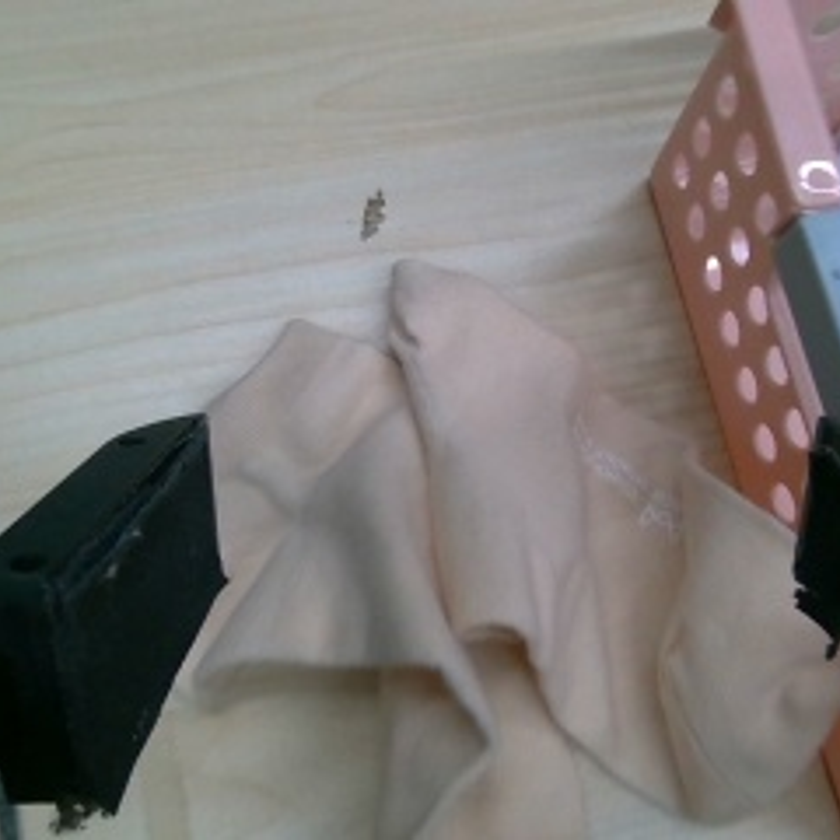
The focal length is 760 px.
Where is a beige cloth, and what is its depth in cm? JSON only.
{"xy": [491, 551], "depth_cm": 19.6}
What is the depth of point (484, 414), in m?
0.205
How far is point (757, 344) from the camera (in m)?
0.178
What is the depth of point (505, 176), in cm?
22.3
